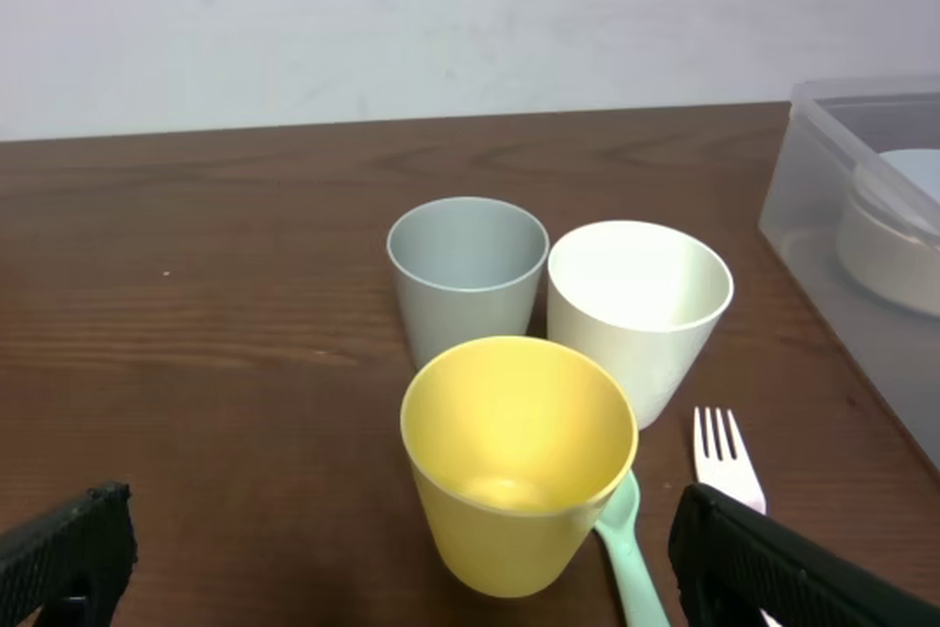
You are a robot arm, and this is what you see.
Starting from the middle of the photo, should the arm slide left or right to touch the container @ <855, 202>? Format: JSON Answer: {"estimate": "right"}
Gripper's leading side when heading for the yellow cup, camera view: left or right? Format: JSON Answer: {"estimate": "right"}
With pixel x growing to the right, is the yellow cup's x-coordinate larger or smaller than the gripper's in the camera image? Format: JSON Answer: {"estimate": "larger"}
